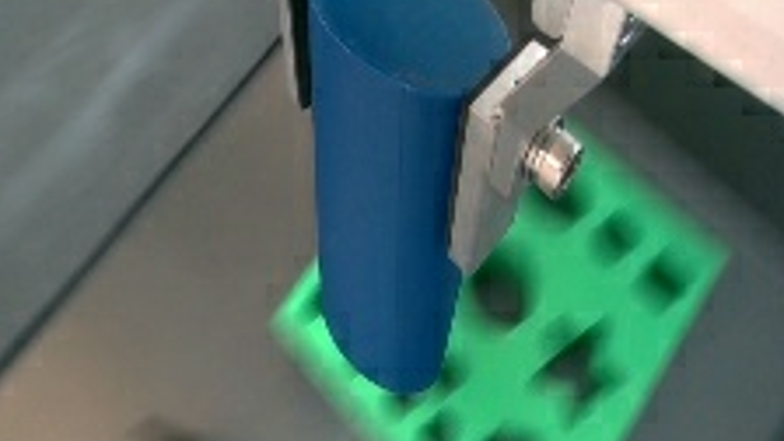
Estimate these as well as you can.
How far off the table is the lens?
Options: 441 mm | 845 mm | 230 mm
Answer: 441 mm
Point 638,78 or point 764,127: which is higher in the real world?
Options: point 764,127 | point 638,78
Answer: point 764,127
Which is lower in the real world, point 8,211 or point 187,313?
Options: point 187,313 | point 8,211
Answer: point 187,313
